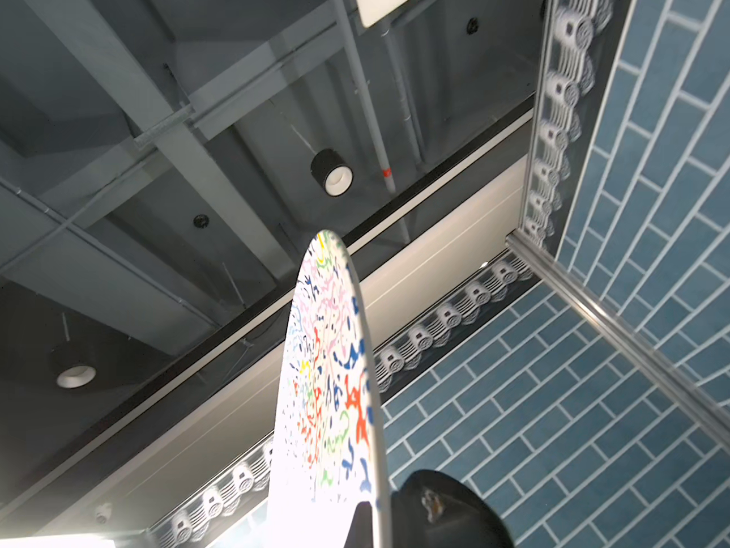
How far is the round squiggle-patterned plate near [328, 381] from where the picture was taken? Give it in m. -> 0.15 metres
How far is point [570, 12] from me, looking through this camera? Give it in m. -> 0.46 metres
What depth would a depth sensor at the camera report for point [430, 406]? Give it in m. -> 0.74 metres
From this vantage point, how far off is point [18, 352]? Give it in m. -> 1.95 metres
